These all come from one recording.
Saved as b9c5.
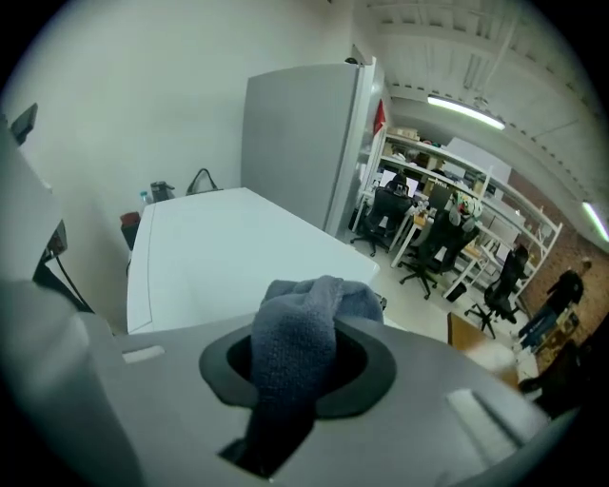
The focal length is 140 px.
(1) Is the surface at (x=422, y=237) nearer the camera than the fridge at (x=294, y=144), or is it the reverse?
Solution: fridge at (x=294, y=144)
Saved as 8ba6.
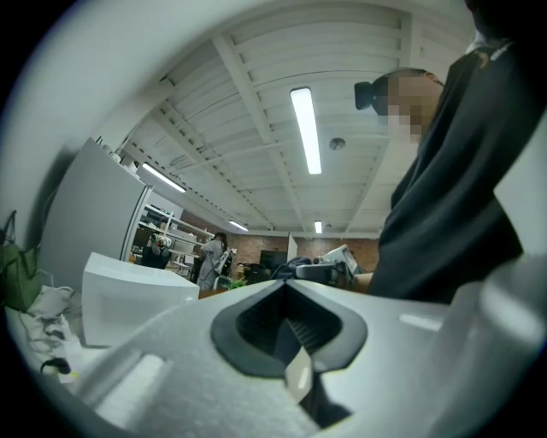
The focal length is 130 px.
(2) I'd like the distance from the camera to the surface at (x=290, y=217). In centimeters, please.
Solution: 438.9
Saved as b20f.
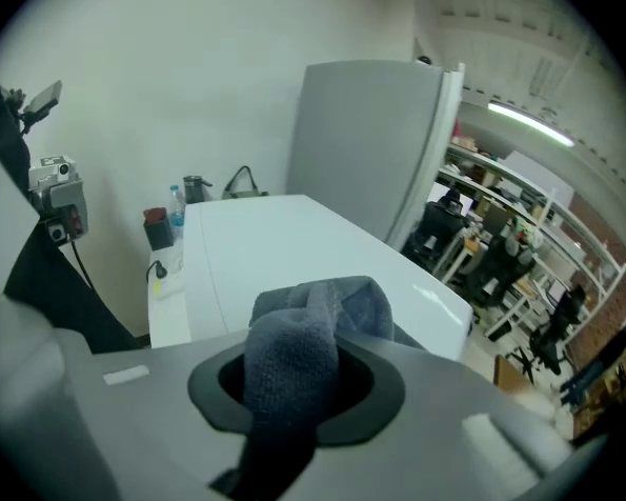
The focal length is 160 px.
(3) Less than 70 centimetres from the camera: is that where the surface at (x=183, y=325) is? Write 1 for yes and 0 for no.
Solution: 1
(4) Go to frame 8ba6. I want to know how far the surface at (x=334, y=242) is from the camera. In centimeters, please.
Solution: 416.3
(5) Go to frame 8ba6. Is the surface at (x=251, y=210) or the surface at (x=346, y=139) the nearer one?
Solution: surface at (x=346, y=139)
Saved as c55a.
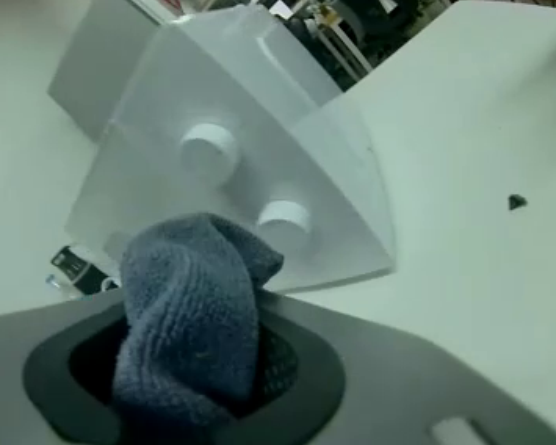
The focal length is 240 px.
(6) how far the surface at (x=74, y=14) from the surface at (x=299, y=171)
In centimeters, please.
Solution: 168.9
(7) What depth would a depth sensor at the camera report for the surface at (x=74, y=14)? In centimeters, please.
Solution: 67.8
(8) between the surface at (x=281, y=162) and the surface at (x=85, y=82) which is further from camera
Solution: surface at (x=85, y=82)
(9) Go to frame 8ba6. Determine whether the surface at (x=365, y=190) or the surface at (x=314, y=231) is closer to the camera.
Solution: surface at (x=365, y=190)
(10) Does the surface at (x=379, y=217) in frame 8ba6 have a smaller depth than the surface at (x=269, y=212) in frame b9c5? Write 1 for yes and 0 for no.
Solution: 0
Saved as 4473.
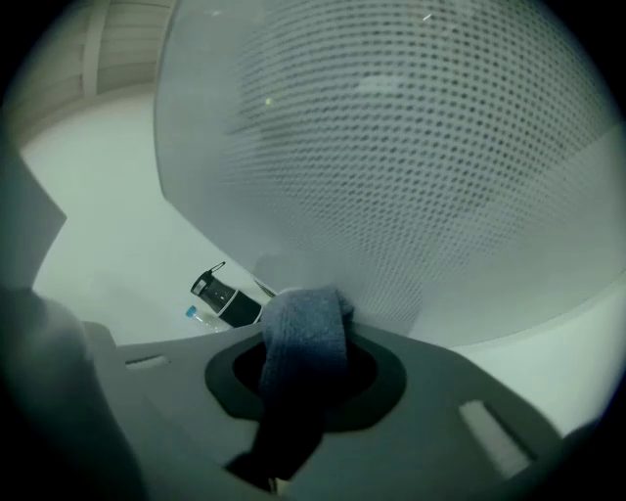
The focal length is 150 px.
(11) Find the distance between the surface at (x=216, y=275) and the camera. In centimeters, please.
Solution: 41.3
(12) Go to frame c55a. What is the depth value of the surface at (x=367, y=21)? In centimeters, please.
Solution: 138.5
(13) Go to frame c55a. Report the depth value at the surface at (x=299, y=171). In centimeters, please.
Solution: 16.2
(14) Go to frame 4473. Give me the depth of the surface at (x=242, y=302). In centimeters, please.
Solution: 36.1
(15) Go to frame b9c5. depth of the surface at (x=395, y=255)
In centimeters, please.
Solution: 206.5
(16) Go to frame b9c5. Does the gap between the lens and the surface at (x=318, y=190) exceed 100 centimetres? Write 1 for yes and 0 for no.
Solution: 0
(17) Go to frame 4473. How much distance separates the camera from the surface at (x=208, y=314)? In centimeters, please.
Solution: 34.5
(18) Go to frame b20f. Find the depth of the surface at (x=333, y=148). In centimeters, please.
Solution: 52.6
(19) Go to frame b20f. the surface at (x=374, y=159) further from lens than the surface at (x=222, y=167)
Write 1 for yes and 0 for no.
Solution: 0
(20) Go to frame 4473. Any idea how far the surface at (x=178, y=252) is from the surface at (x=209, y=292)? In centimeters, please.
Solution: 18.3
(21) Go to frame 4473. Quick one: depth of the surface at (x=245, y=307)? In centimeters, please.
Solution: 35.9
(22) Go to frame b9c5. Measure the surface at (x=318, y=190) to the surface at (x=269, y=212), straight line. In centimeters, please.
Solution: 31.1
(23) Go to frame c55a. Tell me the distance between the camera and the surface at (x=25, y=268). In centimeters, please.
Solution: 46.3
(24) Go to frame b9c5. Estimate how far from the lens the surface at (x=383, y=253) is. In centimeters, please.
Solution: 209.0
